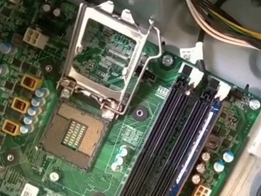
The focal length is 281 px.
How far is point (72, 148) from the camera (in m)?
0.214
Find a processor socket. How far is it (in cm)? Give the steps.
Pixel: (74, 132)
Endpoints: (50, 124), (99, 147)
Apparent size = √((99 - 50)² + (147 - 124)²) = 54 px
True size ≈ 4.0 cm
Depth = focal length · true size / apparent size = 281 · 4.0 / 54 = 20.8 cm
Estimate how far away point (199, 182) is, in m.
0.207
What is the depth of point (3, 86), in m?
0.208
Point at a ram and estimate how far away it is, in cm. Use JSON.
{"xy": [201, 140], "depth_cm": 18.8}
